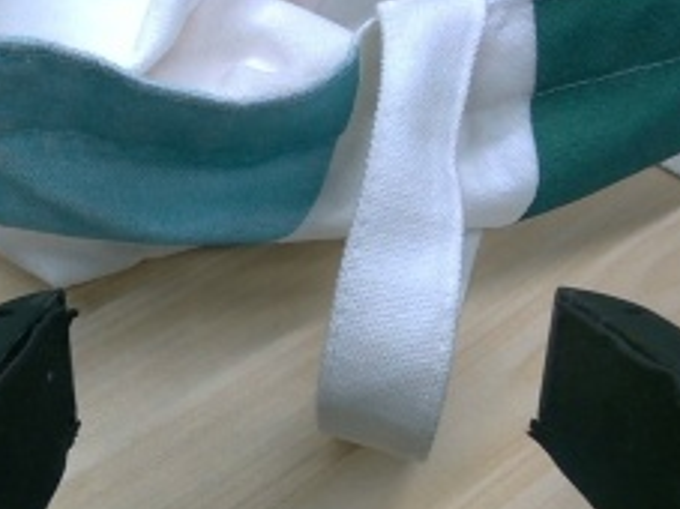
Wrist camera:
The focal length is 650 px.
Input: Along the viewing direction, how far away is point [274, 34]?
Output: about 0.177 m
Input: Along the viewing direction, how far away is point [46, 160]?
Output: about 0.127 m
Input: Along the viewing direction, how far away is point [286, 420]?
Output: about 0.162 m
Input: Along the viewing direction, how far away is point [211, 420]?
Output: about 0.159 m
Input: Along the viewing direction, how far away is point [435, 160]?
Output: about 0.130 m
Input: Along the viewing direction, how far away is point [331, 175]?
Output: about 0.152 m
